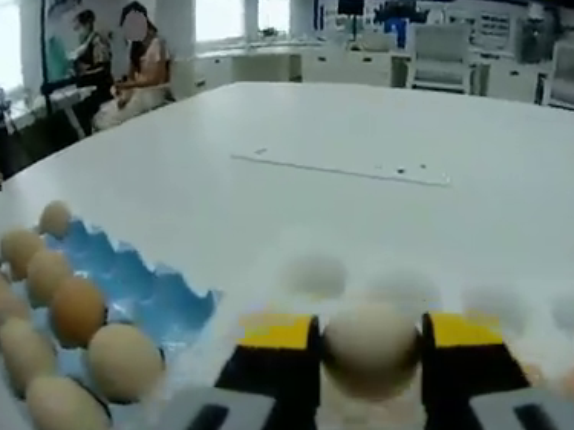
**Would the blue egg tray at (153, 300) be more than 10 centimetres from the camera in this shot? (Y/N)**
Y

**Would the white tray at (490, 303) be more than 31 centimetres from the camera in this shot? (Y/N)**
N

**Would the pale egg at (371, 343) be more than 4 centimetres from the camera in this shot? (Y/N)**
Y

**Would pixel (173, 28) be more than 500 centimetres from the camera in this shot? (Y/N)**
N

